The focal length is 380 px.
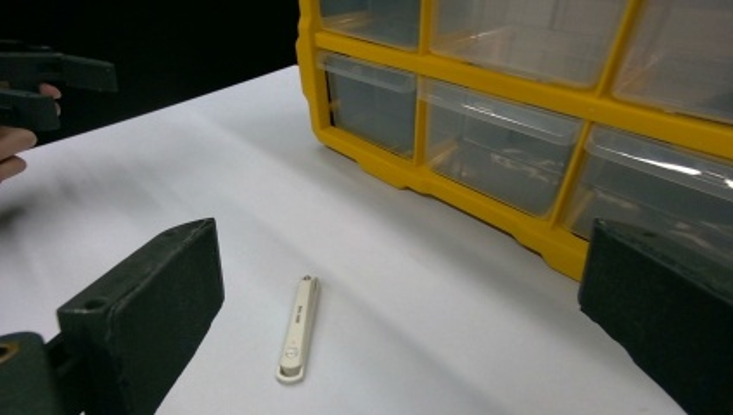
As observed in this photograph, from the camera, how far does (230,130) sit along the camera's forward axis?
45.8 centimetres

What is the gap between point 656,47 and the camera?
7.01 inches

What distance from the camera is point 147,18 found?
116.9cm

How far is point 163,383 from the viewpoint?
70 millimetres

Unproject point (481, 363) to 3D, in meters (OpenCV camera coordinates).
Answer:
(0.065, 0.089, 0.211)

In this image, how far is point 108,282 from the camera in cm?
6.4

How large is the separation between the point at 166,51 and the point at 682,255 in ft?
4.888

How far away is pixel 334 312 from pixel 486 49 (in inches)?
7.70

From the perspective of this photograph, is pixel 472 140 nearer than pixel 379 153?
Yes

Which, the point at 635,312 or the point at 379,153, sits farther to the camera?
the point at 379,153

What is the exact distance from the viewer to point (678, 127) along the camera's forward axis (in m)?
0.179

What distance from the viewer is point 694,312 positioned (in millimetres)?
64

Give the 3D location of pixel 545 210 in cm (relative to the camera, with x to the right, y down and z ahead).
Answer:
(12.5, 0.2, 26.2)

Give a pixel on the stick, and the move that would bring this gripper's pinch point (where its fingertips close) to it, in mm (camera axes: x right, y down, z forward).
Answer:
(296, 329), offset (-50, 66, 110)

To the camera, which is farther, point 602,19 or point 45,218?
point 45,218

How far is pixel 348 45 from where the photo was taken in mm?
316

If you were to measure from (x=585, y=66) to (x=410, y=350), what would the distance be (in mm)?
187

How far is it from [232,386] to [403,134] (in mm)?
229
